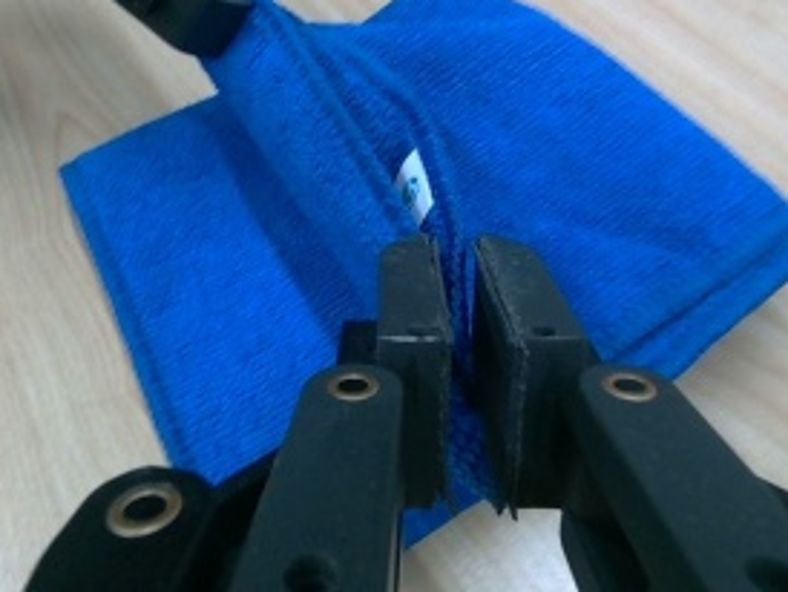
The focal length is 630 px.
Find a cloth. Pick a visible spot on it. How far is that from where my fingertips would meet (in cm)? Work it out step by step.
Where the fingertips would meet: pixel (447, 283), depth ≈ 11.2 cm
Cloth: pixel (240, 205), depth ≈ 18.1 cm
Ahead = object depth - fingertip depth = 18.1 - 11.2 = 6.9 cm
Right of the fingertips ≈ -5.5 cm
Down from the fingertips ≈ -1.8 cm
Distance = √(ahead² + right² + down²) = √(6.9² + (-5.5)² + (-1.8)²) = 9.0 cm
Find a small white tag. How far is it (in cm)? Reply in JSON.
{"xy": [415, 188], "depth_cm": 12.3}
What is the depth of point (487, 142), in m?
0.17
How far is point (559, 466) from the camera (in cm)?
7.5
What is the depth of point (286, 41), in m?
0.15
